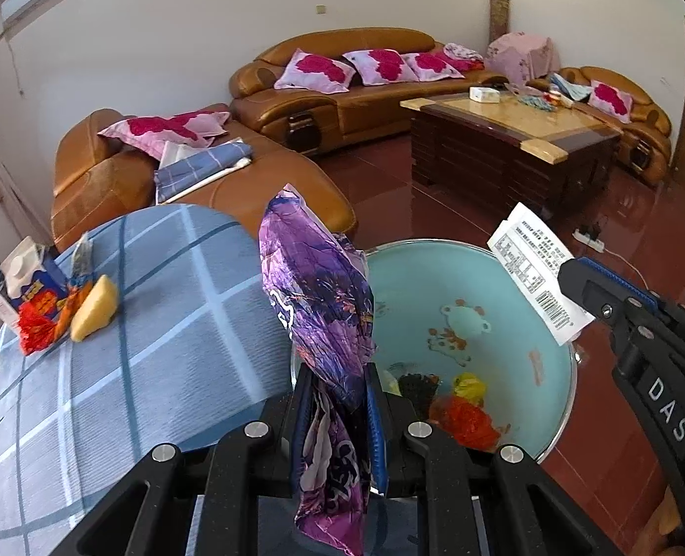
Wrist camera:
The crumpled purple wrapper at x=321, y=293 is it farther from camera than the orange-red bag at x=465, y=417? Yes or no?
No

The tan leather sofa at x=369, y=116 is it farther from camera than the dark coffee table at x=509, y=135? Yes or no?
Yes

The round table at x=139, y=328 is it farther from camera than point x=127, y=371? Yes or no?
Yes

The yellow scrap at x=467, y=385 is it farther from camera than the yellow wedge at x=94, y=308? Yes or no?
Yes

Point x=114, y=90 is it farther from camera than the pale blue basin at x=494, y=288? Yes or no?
Yes

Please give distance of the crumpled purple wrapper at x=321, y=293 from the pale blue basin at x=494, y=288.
About 215 mm

